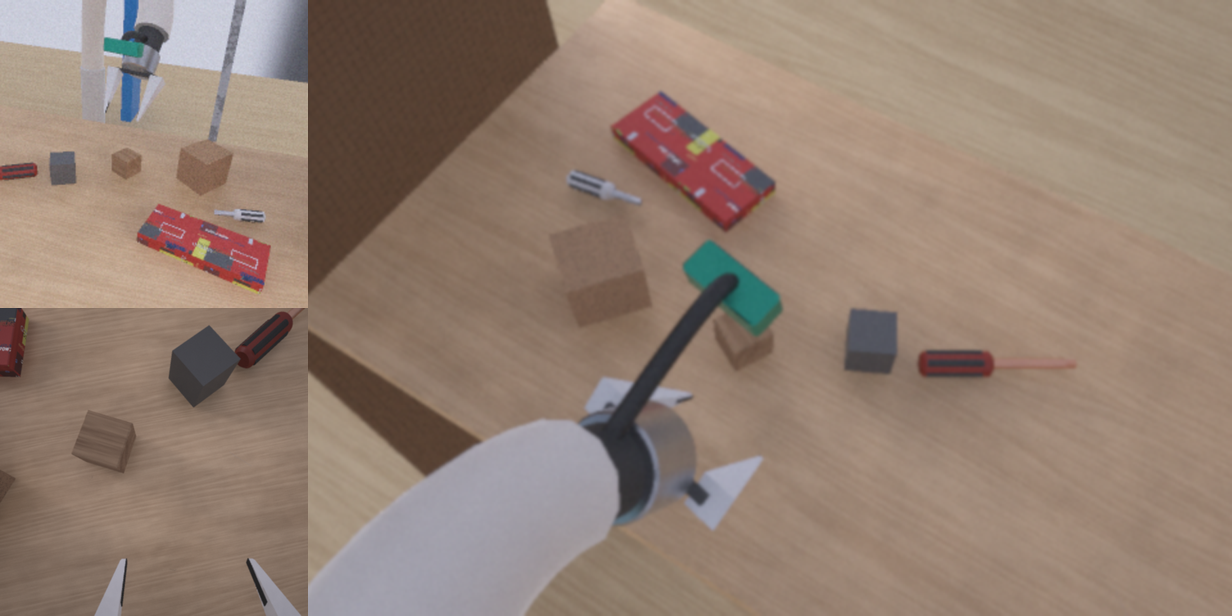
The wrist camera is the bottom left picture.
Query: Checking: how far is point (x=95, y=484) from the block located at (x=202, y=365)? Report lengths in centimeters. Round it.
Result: 14 cm.
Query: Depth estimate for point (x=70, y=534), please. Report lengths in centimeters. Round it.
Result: 19 cm.
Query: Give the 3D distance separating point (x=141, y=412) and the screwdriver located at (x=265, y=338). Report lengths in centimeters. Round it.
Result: 14 cm.
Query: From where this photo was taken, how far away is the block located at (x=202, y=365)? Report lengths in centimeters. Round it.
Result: 18 cm.
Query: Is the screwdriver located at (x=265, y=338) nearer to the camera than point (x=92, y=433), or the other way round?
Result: Point (x=92, y=433).
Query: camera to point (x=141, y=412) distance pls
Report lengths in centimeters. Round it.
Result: 21 cm.
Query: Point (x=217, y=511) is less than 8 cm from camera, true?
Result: Nope.
